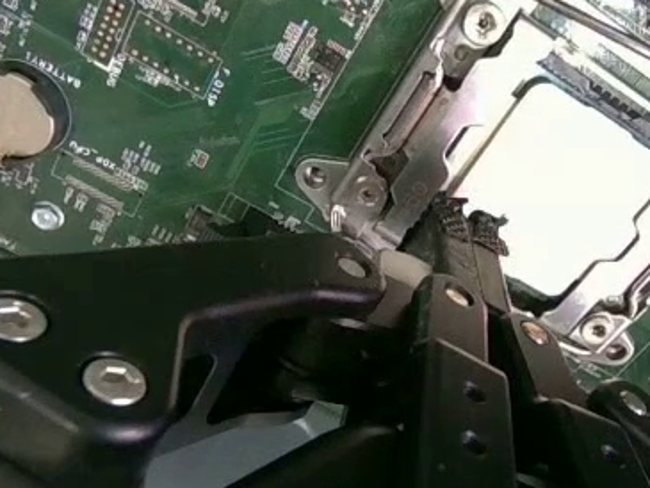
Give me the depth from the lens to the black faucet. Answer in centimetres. No black faucet in this image
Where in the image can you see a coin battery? [16, 111]
